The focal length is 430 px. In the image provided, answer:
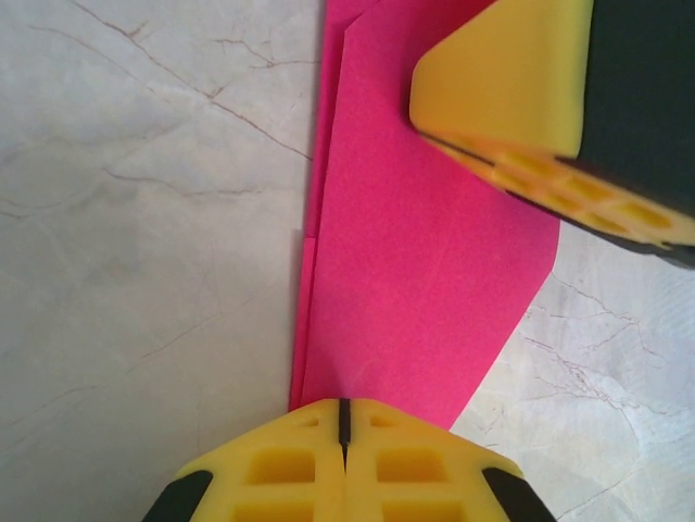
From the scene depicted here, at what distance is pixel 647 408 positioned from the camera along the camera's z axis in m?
0.195

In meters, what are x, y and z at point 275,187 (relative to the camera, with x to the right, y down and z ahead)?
(-0.013, -0.015, 0.083)

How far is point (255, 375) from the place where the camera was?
3.29 inches

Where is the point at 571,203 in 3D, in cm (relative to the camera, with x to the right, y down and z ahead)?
(5.1, -1.3, 9.5)

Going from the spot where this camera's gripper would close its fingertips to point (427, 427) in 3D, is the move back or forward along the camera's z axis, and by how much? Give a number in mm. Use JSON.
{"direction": "back", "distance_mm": 17}

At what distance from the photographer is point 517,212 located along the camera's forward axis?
0.127 meters

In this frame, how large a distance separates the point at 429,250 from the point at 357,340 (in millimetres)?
30

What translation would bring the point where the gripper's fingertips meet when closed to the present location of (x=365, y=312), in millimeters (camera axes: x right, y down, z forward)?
(5, -24, 4)

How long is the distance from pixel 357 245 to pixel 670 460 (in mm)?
231

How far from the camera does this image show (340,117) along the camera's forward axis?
0.293 feet

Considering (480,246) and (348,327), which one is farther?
(480,246)

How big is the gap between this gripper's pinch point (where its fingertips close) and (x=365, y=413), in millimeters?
13

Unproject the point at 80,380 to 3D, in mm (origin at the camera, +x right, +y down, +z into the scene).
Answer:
(-41, 19, 67)

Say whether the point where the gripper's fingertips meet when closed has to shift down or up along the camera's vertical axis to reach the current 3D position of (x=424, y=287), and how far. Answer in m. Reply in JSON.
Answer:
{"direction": "up", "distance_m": 0.029}

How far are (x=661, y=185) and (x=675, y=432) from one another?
0.219 metres

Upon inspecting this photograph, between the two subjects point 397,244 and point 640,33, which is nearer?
point 640,33

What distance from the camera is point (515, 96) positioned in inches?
2.93

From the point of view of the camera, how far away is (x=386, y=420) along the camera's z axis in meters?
0.080

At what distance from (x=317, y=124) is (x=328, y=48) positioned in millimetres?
16

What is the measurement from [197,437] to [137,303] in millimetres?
27

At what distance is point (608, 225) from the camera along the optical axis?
0.096 m

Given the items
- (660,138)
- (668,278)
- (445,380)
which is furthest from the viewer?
(668,278)

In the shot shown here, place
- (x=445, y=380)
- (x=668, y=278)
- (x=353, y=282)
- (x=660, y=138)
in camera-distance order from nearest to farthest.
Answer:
(x=660, y=138) → (x=353, y=282) → (x=445, y=380) → (x=668, y=278)

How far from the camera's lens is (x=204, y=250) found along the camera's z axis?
3.00 inches

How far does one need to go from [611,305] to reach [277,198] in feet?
0.490

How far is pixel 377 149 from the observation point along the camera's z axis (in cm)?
9.5

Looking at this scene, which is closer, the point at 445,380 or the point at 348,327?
the point at 348,327
